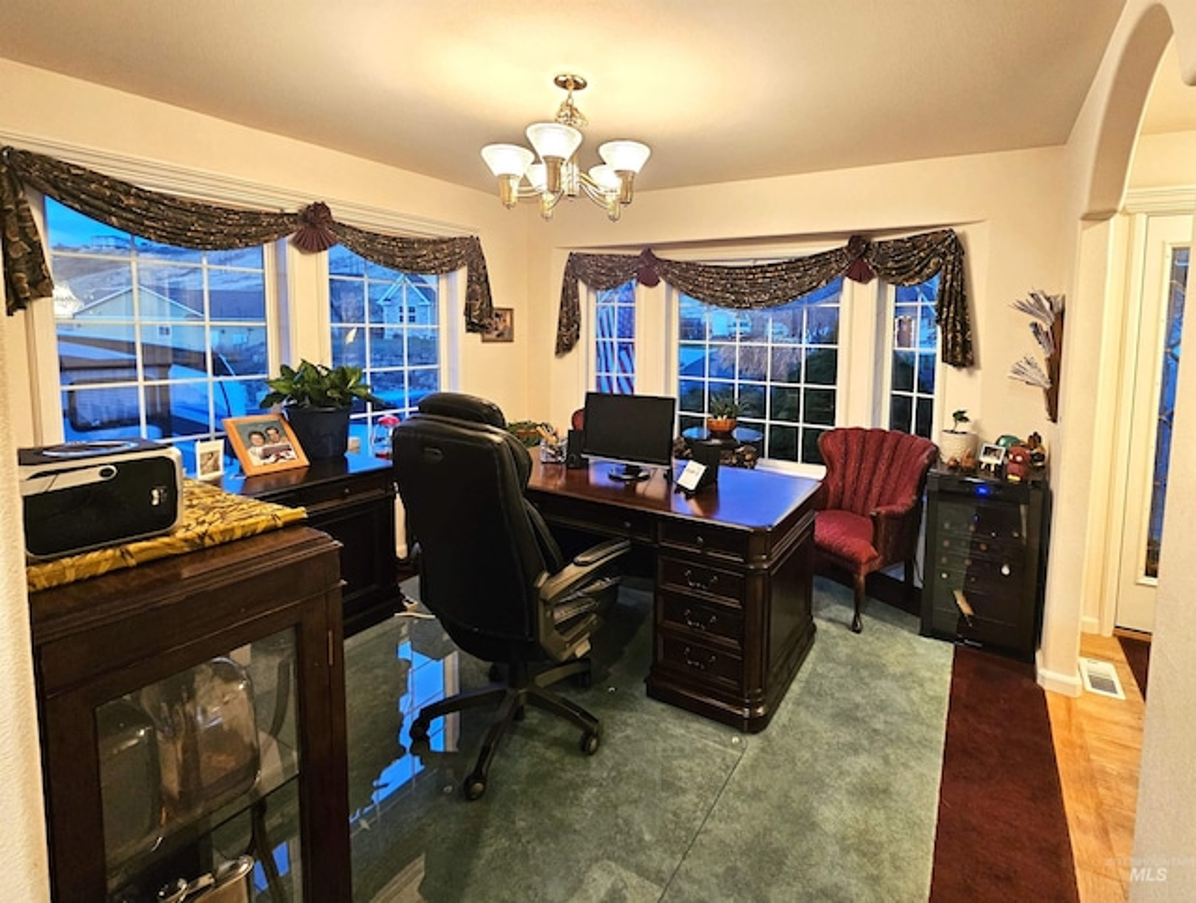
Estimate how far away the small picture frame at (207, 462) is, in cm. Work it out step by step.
Endpoints: (209, 439), (209, 480)
Real span ≈ 17.6 cm
Apparent span = 480 - 439 = 41 px
Focal length ≈ 700 px
Depth = focal length · real span / apparent span = 700 · 17.6 / 41 = 300.5 cm
